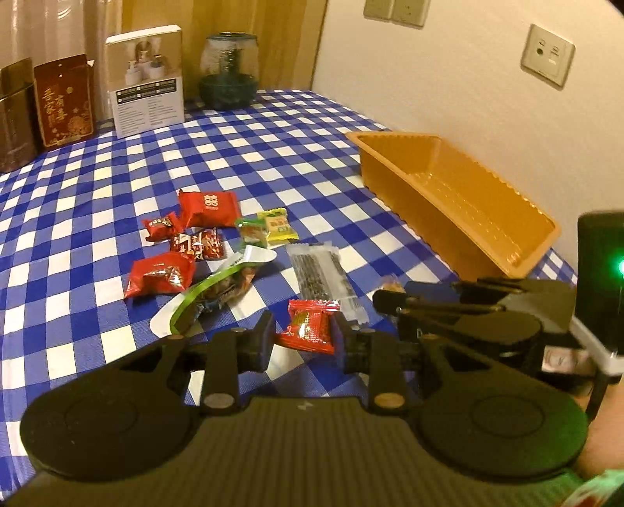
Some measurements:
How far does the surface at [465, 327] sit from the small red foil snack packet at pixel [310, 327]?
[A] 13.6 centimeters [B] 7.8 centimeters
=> [B]
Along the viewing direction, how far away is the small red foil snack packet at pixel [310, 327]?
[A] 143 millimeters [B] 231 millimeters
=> [A]
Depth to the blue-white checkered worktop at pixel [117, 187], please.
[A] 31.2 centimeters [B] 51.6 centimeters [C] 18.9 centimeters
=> [A]
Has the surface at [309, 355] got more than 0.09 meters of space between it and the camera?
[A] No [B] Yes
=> [B]
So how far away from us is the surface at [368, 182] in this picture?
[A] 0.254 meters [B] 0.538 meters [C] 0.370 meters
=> [C]
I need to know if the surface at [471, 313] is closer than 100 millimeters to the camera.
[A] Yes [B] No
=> [B]
